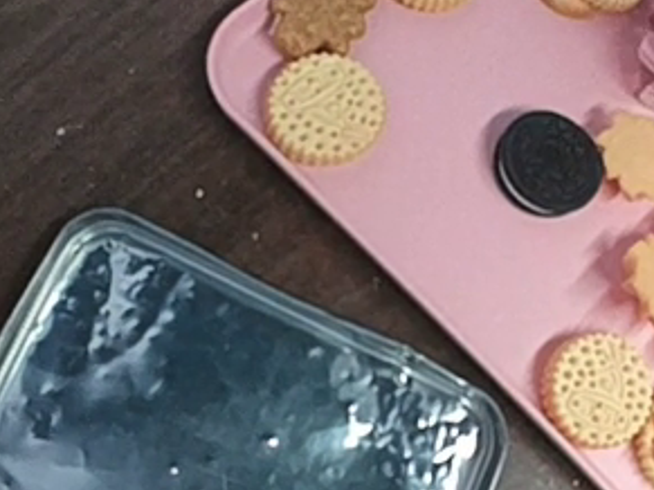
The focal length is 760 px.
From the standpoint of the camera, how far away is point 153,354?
0.884 ft

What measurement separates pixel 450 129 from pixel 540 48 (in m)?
0.066

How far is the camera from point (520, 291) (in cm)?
29.7

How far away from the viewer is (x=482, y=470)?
27.5 centimetres

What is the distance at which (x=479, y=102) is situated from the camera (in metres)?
0.318

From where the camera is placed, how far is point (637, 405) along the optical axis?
0.280 m

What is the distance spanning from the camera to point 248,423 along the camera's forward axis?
26.8cm

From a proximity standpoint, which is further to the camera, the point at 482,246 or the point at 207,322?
the point at 482,246

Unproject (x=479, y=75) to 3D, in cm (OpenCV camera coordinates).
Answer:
(6.5, -7.5, 32.2)

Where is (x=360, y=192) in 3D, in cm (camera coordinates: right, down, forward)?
(1.3, -2.1, 29.8)

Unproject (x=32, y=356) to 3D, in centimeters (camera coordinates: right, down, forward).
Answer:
(-10.8, 3.7, 26.2)

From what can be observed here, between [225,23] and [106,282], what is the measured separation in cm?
11.3

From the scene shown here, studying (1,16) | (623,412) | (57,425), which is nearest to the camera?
(57,425)

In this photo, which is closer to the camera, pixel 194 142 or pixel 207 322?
pixel 207 322

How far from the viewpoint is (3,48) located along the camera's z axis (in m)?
0.298

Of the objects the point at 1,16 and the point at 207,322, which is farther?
the point at 1,16

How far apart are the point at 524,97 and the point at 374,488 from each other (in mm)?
179

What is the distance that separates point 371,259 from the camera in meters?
0.294

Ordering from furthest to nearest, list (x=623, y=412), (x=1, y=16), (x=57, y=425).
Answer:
(x=1, y=16)
(x=623, y=412)
(x=57, y=425)

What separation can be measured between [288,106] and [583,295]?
14.2 centimetres

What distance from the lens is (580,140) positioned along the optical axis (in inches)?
12.17

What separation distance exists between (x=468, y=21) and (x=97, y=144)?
0.552ft

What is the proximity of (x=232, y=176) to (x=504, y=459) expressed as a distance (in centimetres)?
15.3
